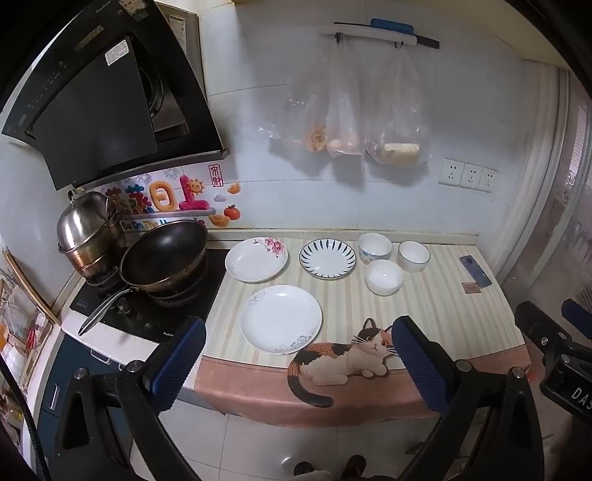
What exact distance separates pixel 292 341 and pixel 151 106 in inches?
28.49

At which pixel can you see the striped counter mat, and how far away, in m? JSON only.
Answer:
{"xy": [437, 307], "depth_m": 0.558}

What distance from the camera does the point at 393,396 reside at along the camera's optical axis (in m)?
0.387

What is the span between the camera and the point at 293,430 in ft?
2.858

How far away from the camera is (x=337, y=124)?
19.34 inches

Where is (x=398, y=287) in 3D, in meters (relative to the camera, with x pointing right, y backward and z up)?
(0.294, -0.595, -0.131)

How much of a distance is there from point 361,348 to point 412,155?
1.666ft

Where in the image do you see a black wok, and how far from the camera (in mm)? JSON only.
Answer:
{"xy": [165, 255], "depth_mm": 685}

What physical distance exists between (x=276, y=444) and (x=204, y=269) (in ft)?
3.194

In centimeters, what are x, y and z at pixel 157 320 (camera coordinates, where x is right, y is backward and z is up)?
(-42.0, -56.4, -23.6)

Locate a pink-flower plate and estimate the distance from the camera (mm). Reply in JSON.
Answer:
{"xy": [256, 259], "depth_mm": 764}

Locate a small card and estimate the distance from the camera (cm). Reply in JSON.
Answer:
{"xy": [471, 287], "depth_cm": 59.6}

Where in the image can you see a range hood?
[100, 103]

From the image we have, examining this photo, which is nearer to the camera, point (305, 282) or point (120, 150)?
point (120, 150)

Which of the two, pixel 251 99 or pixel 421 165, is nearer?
pixel 251 99

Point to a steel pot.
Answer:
(87, 229)

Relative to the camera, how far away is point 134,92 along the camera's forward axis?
32.0cm

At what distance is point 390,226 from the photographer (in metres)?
0.773

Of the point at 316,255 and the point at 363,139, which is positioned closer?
the point at 363,139

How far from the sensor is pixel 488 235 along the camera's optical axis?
71.9 centimetres

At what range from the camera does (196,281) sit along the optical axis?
0.618 meters

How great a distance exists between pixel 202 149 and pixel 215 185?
18.1 cm

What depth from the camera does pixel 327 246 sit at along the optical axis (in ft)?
2.571
